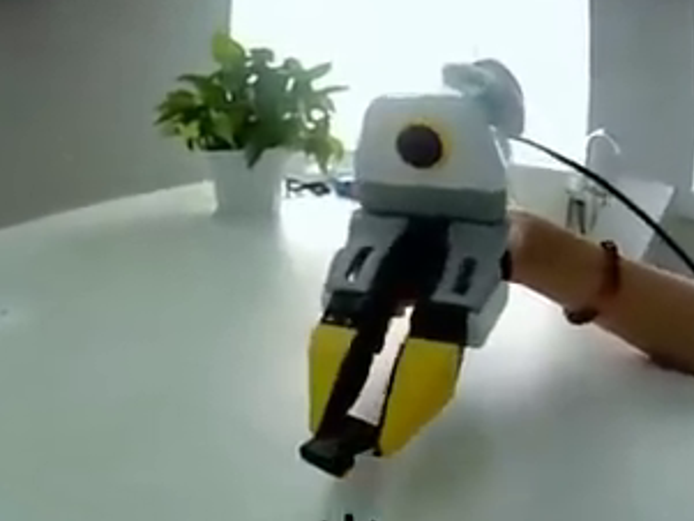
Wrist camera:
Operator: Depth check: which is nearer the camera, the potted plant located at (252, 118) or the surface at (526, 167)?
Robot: The potted plant located at (252, 118) is closer.
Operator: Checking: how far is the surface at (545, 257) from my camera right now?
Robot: Its depth is about 11.3 inches.
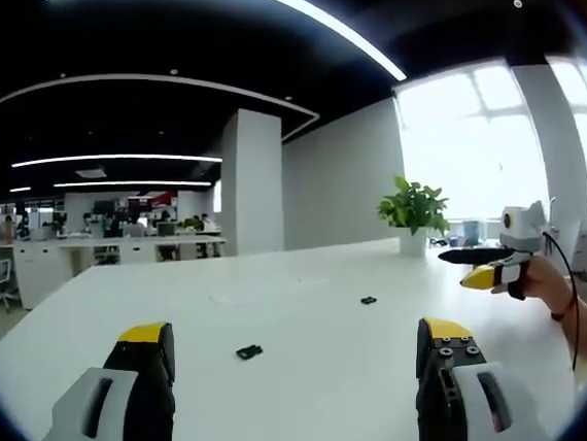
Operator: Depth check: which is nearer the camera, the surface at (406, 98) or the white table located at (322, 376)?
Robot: The white table located at (322, 376) is closer.
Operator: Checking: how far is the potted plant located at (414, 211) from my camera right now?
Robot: Its depth is about 32.4 inches.
